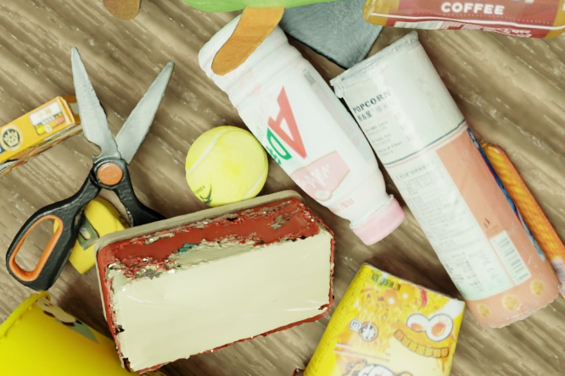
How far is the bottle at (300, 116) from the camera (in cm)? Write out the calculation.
Edges: (222, 27), (392, 232)
True size parallel to the image plane ≈ 20.4 cm
Size in the image = sqrt((392 - 222)^2 + (232 - 27)^2) = 266 px
Focal length ≈ 780 px
Distance from the camera = focal length * true size / size in the image = 780 * 20.4 / 266 = 59.8 cm
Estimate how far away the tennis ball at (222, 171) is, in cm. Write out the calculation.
Edges: (184, 165), (269, 165)
True size parallel to the image plane ≈ 6.6 cm
Size in the image = 269 - 184 = 85 px
Distance from the camera = focal length * true size / size in the image = 780 * 6.6 / 85 = 60.6 cm
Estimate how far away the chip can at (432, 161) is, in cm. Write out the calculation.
Edges: (372, 56), (523, 319)
True size parallel to the image plane ≈ 22.3 cm
Size in the image = sqrt((523 - 372)^2 + (319 - 56)^2) = 303 px
Distance from the camera = focal length * true size / size in the image = 780 * 22.3 / 303 = 57.4 cm
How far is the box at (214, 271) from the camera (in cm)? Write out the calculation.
Edges: (103, 311), (334, 241)
True size parallel to the image plane ≈ 17.6 cm
Size in the image = sqrt((334 - 103)^2 + (311 - 241)^2) = 241 px
Distance from the camera = focal length * true size / size in the image = 780 * 17.6 / 241 = 57.0 cm
